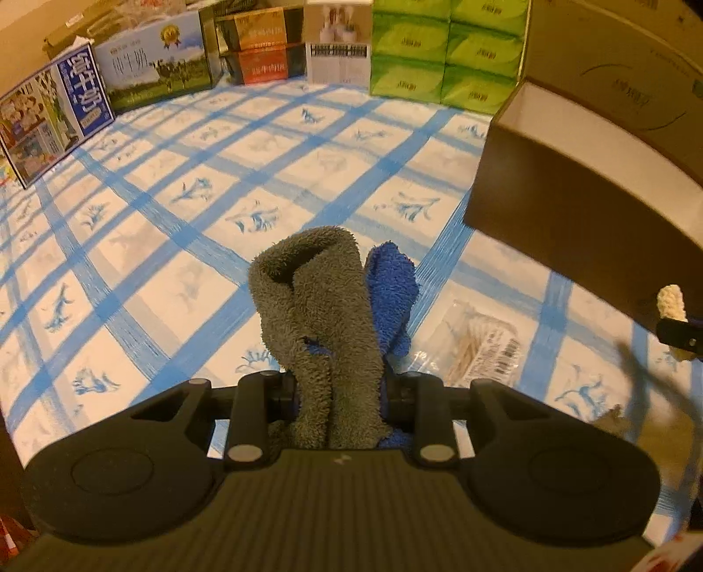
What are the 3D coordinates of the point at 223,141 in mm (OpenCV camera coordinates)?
(-176, -204, 434)

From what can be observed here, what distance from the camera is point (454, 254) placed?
0.957 ft

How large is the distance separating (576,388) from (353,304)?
0.21 meters

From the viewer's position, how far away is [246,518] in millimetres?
43

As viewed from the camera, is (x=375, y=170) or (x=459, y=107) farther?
(x=459, y=107)

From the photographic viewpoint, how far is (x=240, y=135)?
442 millimetres

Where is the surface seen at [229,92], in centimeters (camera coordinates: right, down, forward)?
(-23.8, -39.4, 58.0)

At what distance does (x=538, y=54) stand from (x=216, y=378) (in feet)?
2.04

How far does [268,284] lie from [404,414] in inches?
3.18

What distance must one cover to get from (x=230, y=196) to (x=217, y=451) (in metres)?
0.27

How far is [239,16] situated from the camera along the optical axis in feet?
1.57

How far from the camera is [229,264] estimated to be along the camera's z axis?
0.947 ft

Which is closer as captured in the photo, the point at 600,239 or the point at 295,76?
the point at 600,239

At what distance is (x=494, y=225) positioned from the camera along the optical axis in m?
0.29

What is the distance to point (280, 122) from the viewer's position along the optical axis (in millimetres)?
462

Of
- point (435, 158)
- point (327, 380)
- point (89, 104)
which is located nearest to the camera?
point (327, 380)

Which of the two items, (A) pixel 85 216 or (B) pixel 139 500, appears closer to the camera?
(B) pixel 139 500

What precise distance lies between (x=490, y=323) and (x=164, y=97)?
0.78 m

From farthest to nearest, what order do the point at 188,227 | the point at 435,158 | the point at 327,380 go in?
the point at 435,158, the point at 188,227, the point at 327,380

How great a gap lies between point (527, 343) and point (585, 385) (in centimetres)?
6.7

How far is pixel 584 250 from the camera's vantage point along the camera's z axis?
9.50 inches

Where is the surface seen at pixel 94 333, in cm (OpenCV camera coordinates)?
(-23.2, 5.0, 24.1)

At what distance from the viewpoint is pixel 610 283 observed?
23.9 cm
